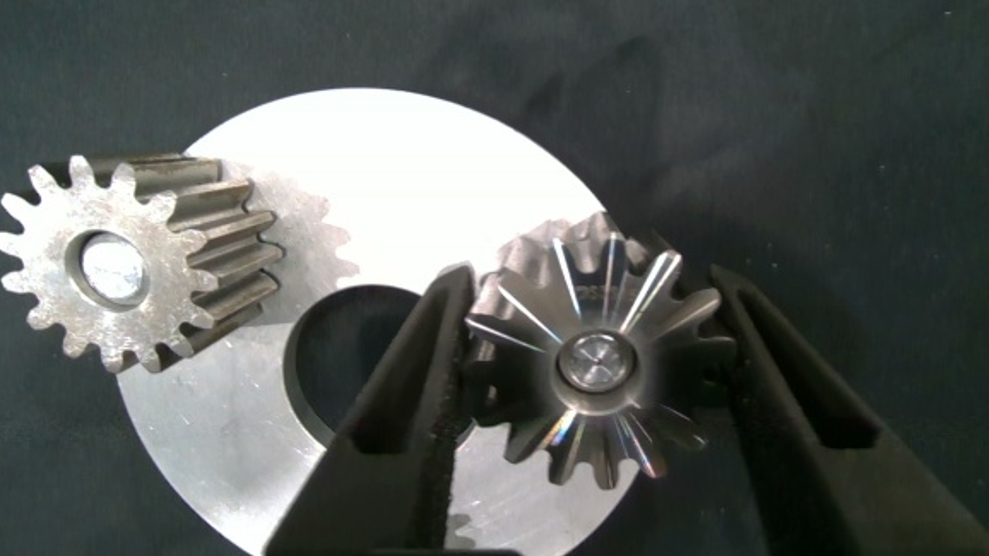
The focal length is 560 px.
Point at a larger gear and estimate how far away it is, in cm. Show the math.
Location: (599, 370)
Edges: (478, 300), (696, 405)
Apparent size = √((696 - 478)² + (405 - 300)²) = 242 px
Real size ≈ 4.4 cm
Distance from the camera = focal length · real size / apparent size = 560 · 4.4 / 242 = 10.2 cm
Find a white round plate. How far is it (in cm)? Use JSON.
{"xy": [409, 171], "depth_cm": 11.9}
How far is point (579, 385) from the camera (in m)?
0.099
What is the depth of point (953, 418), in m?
0.144
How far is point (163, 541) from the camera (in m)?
0.166
